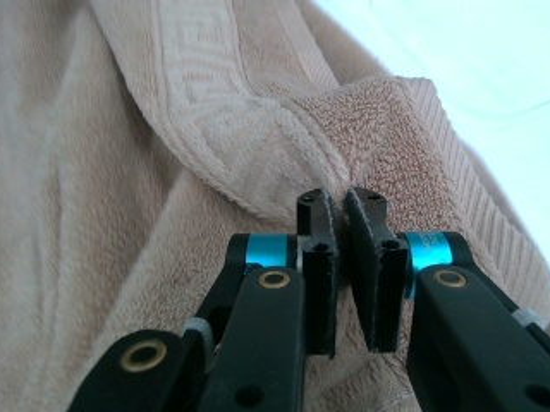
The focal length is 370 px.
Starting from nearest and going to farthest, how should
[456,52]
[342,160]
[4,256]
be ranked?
[342,160]
[4,256]
[456,52]

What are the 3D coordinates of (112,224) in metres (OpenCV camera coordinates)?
(-0.068, 0.008, 0.162)

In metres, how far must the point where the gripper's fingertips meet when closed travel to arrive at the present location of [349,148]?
0.031

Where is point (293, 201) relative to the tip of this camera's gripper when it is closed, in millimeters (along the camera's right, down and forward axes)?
(-9, -8, 22)

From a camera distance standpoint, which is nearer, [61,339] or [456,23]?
[61,339]

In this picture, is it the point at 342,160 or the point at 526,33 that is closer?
the point at 342,160

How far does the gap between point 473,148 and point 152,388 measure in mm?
192

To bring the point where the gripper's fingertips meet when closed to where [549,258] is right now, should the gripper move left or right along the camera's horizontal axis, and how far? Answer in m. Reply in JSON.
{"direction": "right", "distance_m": 0.106}

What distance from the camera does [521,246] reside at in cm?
13.6

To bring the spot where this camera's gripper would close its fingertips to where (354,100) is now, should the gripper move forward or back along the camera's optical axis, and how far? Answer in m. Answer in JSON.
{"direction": "forward", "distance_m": 0.024}

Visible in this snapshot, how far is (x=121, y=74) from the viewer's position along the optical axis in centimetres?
19.0

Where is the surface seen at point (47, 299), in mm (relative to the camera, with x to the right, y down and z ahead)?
(-92, 38, 157)

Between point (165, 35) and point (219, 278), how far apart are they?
0.150 m

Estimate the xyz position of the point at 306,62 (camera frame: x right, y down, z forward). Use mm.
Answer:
(18, -80, 206)

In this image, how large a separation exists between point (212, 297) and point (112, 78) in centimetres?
15.7

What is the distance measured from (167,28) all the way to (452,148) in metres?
0.145

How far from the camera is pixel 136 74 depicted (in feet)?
0.576

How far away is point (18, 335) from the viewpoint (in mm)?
159

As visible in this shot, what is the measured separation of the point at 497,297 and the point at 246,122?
0.108 meters

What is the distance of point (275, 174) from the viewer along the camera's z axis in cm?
13.5

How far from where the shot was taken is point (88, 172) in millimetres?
169

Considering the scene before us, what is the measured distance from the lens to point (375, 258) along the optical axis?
79mm

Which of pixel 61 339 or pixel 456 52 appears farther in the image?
pixel 456 52

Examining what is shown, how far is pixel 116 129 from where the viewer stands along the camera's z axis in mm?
180

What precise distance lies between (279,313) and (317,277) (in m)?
0.020

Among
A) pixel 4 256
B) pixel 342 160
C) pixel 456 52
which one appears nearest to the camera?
pixel 342 160

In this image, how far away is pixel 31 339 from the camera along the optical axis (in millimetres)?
152
